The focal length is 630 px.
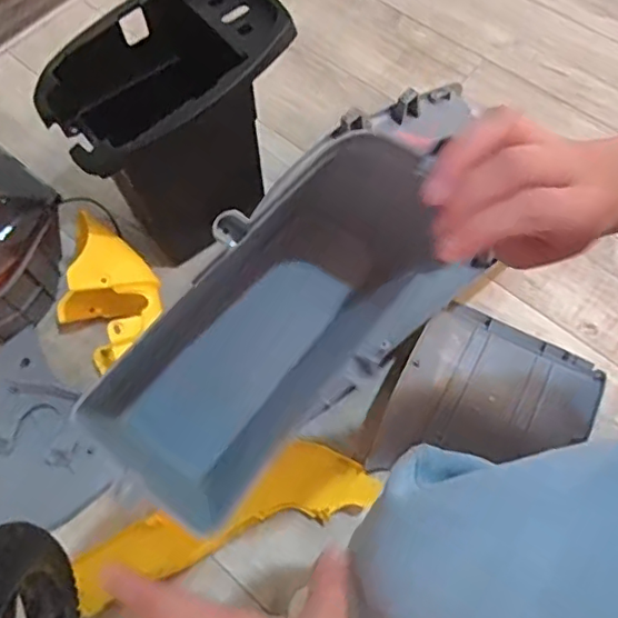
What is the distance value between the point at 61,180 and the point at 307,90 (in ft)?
1.597

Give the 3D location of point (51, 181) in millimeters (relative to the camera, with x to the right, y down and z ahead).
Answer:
(-460, -228, 1118)

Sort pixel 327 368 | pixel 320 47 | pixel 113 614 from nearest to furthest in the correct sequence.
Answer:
1. pixel 113 614
2. pixel 327 368
3. pixel 320 47

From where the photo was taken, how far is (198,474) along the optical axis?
423 mm

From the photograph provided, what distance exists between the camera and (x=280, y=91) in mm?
1202

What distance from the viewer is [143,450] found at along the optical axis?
0.419m

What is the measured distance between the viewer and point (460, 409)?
85.9 centimetres

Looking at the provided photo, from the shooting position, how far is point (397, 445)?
875 mm

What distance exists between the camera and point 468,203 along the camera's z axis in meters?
0.290

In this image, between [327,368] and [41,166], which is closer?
[327,368]

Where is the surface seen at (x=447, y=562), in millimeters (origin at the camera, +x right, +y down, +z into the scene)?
(77, 141, 346)

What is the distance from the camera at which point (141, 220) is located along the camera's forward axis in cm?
106.5

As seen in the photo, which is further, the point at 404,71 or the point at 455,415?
the point at 404,71

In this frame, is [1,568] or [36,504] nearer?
[1,568]

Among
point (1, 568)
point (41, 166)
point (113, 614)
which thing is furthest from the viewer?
point (41, 166)

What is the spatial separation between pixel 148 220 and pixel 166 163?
0.103 meters

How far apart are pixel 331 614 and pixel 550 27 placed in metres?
1.286

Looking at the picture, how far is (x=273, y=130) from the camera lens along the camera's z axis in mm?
1149

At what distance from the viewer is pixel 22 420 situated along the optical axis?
902 millimetres

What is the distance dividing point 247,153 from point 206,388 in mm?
618

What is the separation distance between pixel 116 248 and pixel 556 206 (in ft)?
2.456

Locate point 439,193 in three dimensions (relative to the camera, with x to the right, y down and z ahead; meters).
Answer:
(0.062, -0.054, 0.295)

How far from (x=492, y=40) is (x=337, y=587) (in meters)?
1.200
